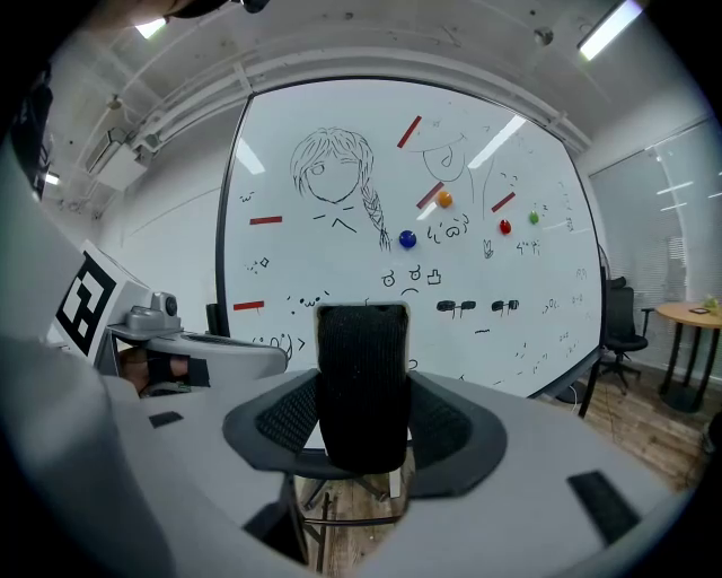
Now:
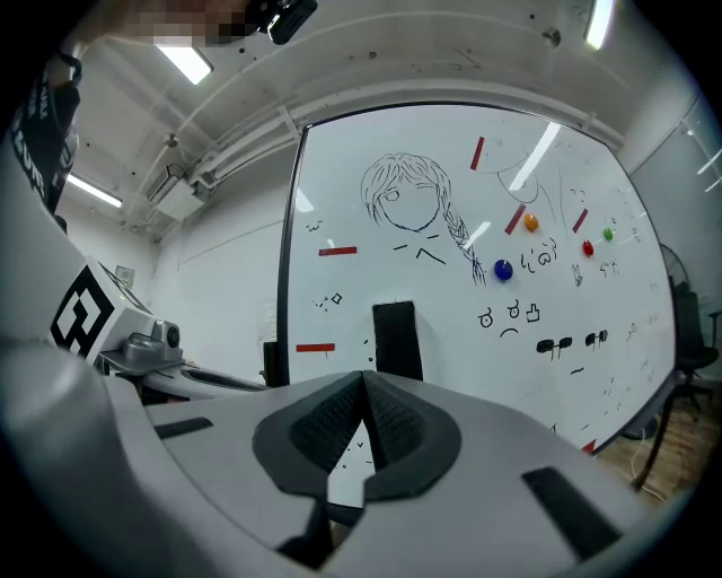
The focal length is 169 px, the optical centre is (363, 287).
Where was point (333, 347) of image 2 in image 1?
[262, 303]
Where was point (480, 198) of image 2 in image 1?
[399, 174]
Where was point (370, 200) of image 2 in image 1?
[297, 173]
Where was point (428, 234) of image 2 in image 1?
[344, 205]
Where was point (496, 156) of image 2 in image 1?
[428, 136]
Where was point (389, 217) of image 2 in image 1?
[312, 189]
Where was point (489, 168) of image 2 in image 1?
[415, 147]
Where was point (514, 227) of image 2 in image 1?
[427, 202]
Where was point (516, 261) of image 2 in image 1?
[422, 232]
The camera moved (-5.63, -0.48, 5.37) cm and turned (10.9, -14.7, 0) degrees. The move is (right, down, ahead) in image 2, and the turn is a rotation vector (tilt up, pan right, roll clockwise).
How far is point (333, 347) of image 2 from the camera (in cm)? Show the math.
Same point in image 1: (262, 303)
Lens distortion: too large to triangulate
Depth by eye ≈ 23.5 cm
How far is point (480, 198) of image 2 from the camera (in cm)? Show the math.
Same point in image 1: (399, 174)
Lens distortion: too large to triangulate
Depth by eye ≈ 23.3 cm
